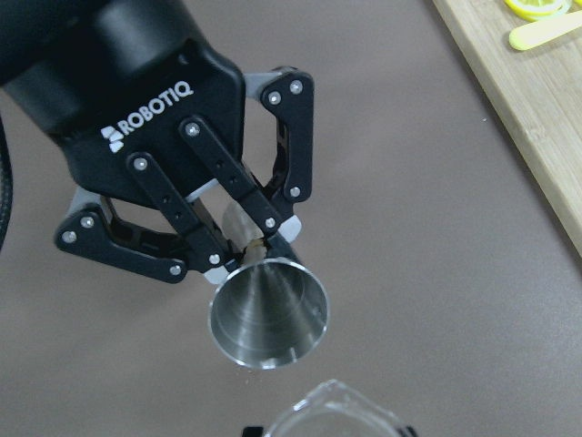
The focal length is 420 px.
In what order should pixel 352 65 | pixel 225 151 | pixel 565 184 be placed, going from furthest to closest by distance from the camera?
pixel 352 65 > pixel 565 184 > pixel 225 151

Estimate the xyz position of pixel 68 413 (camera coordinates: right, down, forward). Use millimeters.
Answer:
(-163, 144, 306)

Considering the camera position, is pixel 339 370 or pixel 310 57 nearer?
pixel 339 370

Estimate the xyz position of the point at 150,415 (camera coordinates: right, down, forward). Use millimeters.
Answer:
(-103, 145, 307)

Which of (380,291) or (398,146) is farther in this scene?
(398,146)

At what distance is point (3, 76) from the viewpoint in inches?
4.88

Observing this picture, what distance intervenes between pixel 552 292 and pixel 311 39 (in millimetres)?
295

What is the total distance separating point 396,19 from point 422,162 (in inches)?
5.59

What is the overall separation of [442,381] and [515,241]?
0.126 m

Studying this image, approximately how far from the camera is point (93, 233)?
15.8cm

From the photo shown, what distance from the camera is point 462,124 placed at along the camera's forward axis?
1.197 ft

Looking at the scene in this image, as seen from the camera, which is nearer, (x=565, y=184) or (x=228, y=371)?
(x=228, y=371)

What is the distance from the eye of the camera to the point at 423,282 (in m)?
0.332

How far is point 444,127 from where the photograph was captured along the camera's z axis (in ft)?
1.194

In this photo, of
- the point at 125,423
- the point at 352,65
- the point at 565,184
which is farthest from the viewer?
the point at 352,65

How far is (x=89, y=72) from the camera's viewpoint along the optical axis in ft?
0.415

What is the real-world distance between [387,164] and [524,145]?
0.114 metres

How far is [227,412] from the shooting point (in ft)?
1.009

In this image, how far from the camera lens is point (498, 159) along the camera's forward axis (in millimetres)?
357

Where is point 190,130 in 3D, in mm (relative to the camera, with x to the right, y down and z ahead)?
(-36, -31, 150)

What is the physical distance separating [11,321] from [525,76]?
46.2 cm

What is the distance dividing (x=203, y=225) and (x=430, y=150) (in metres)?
0.252

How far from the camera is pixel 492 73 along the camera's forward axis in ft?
1.177
